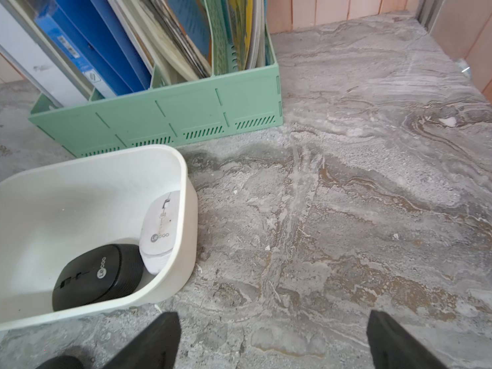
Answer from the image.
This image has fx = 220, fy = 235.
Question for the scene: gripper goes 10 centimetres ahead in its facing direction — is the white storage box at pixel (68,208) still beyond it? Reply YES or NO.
YES
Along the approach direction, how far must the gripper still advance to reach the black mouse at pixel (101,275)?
~11 centimetres
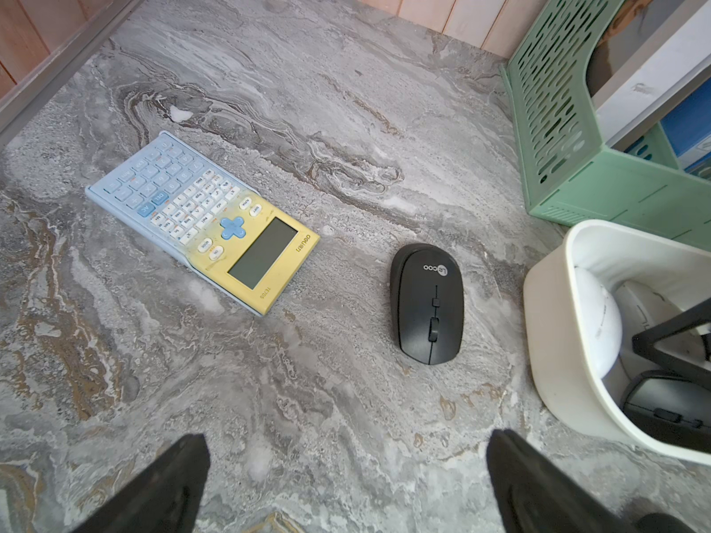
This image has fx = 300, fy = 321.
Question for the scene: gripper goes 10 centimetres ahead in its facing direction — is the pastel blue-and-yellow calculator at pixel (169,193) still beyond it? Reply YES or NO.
YES
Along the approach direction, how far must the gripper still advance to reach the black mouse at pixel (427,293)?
~14 centimetres
